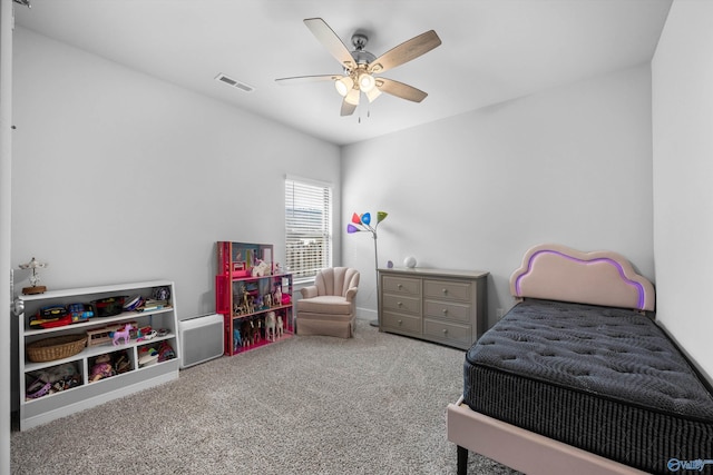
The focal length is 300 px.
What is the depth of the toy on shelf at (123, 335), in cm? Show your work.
Endpoints: (126, 323), (119, 344)
Physical size ≈ 18.2 cm
Size in the image = sqrt((126 - 119)^2 + (344 - 323)^2) = 22 px
Distance = focal length * physical size / size in the image = 300 * 18.2 / 22 = 248.2 cm
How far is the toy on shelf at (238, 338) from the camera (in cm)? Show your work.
Endpoints: (237, 328), (238, 350)
Physical size ≈ 23.6 cm
Size in the image = sqrt((238 - 237)^2 + (350 - 328)^2) = 22 px
Distance = focal length * physical size / size in the image = 300 * 23.6 / 22 = 321.8 cm
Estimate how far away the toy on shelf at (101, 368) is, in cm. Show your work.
Endpoints: (101, 355), (101, 379)
Physical size ≈ 19.2 cm
Size in the image = 379 - 355 = 24 px
Distance = focal length * physical size / size in the image = 300 * 19.2 / 24 = 240.0 cm
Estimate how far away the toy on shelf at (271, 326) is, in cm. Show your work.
Endpoints: (271, 311), (270, 341)
Physical size ≈ 36.3 cm
Size in the image = sqrt((271 - 270)^2 + (341 - 311)^2) = 30 px
Distance = focal length * physical size / size in the image = 300 * 36.3 / 30 = 363.0 cm
